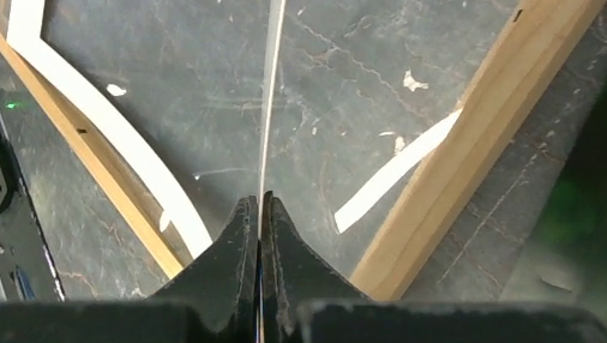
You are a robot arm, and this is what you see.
- distance from camera to the spot at (514, 67): 16.2 centimeters
- the spot at (116, 113) z-depth: 33.1 centimeters
- the spot at (299, 217) z-depth: 24.5 centimeters
- excess range of the spot at (354, 6) relative to the spot at (503, 36): 4.5 centimeters
- the spot at (588, 174) depth estimate: 16.5 centimeters
- the spot at (62, 49) z distance from camera: 37.5 centimeters
- the spot at (588, 174) → the spot at (354, 6) length: 10.6 centimeters
